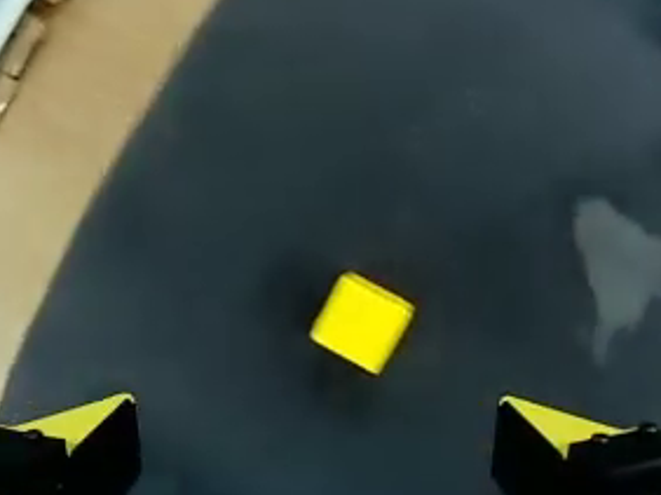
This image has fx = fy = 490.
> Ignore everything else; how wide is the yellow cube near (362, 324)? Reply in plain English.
I'd say 35mm.
